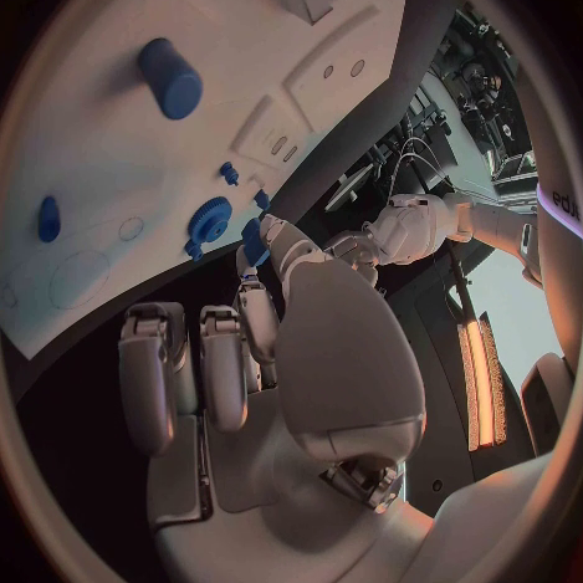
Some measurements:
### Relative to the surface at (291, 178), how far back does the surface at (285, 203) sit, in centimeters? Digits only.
10.4

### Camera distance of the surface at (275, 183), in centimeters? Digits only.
26.5

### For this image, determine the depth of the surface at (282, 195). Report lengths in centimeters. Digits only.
34.6

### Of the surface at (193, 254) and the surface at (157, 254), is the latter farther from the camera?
Nope.

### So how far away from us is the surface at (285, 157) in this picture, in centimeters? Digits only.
20.0

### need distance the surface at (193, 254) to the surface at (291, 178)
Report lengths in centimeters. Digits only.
21.6

